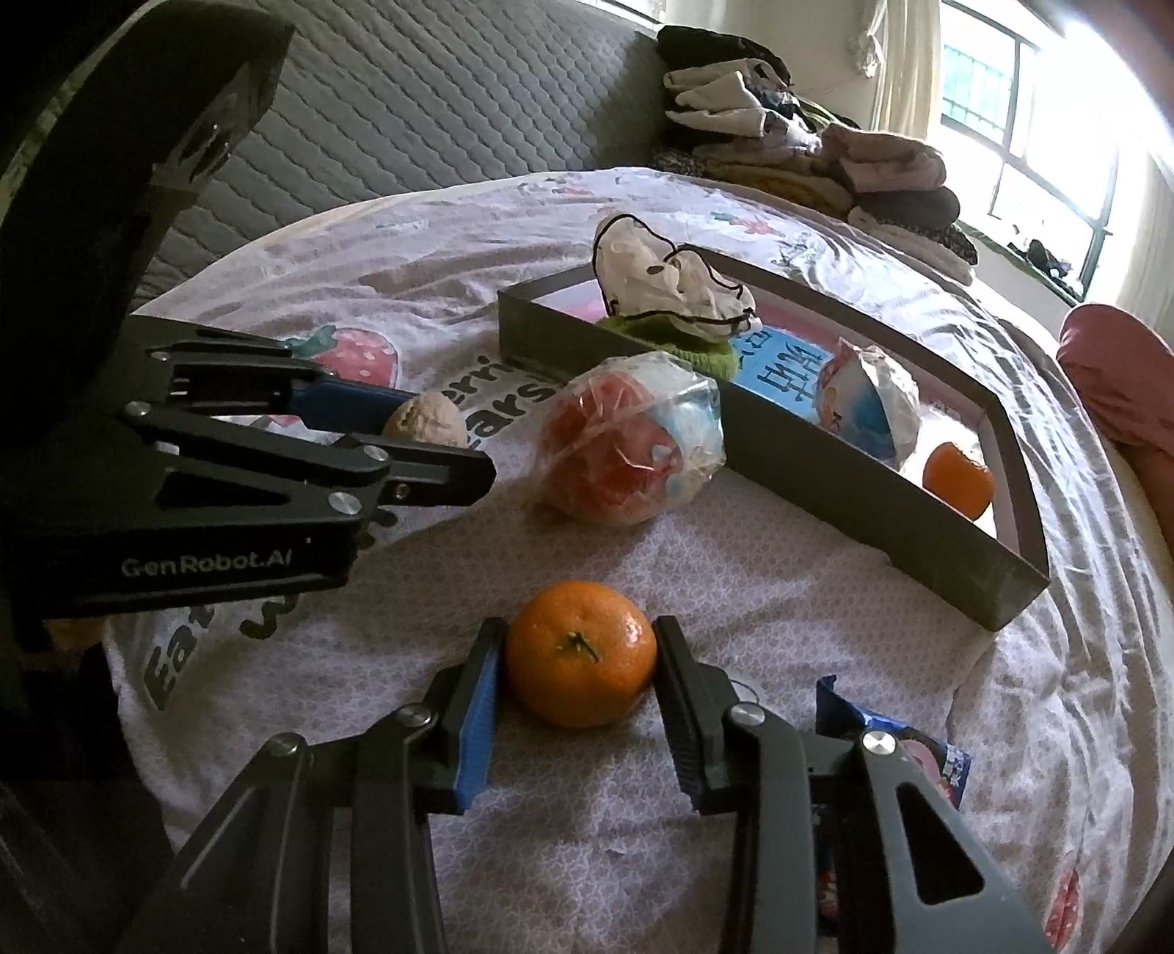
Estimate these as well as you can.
Side to side, the width of the orange seen at (580, 647) is about 3.5 cm.
Out of the orange seen at (580, 647) and the box seen at (862, 505), the one further from the camera is the box.
Straight-line distance, the orange seen at (580, 647) to the box seen at (862, 505): 12.9 cm.
